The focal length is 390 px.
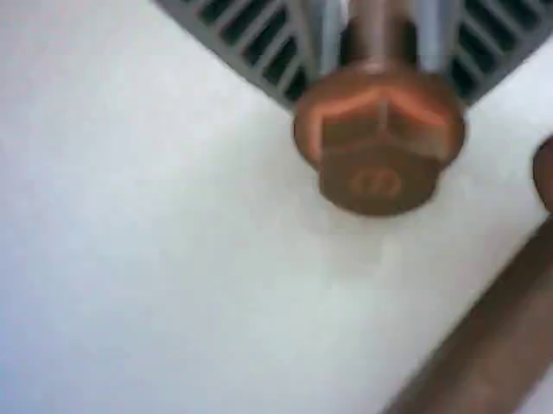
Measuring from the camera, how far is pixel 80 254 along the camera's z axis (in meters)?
0.16

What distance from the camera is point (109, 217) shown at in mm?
149

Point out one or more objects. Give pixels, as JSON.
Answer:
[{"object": "copper bolt", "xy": [377, 142]}]
